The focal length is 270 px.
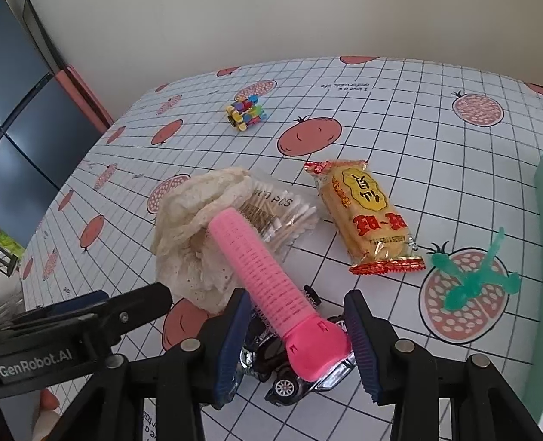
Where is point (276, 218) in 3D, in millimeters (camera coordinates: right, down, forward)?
(3, -1, 191)

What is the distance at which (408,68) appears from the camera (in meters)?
0.290

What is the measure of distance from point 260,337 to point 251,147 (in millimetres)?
219

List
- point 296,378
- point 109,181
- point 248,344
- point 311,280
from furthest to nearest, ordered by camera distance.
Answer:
point 109,181
point 311,280
point 248,344
point 296,378

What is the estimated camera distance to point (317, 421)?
0.126 m

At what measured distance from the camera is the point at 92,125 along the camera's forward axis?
1269 mm

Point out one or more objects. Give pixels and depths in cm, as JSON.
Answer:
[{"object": "pink roller", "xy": [273, 288], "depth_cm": 12.3}]

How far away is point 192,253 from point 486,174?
0.810 ft

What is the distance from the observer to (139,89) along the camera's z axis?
36.31 inches

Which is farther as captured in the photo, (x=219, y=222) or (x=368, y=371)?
(x=219, y=222)

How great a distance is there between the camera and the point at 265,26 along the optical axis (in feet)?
1.500

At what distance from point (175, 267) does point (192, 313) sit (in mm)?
44

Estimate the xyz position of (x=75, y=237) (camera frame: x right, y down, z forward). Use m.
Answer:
(-0.358, 0.029, 0.382)

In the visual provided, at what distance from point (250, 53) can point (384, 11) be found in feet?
1.091

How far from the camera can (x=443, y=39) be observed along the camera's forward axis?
293 millimetres

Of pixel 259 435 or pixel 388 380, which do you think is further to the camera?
pixel 259 435

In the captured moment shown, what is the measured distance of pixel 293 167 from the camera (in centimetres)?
25.4

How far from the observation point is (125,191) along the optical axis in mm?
375
